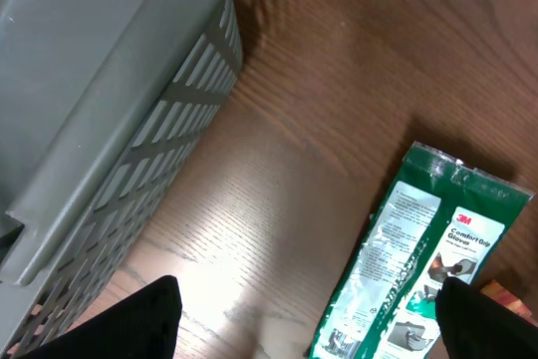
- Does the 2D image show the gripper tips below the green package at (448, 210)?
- Yes
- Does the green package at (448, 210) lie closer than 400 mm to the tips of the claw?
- Yes
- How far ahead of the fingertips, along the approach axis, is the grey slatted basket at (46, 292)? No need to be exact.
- 58 mm
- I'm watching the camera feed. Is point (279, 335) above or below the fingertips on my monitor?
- Below
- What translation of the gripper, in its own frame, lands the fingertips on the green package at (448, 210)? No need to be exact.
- Right: 151 mm, down: 108 mm, forward: 223 mm
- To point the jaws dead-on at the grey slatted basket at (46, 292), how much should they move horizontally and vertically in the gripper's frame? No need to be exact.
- Left: 141 mm, down: 59 mm
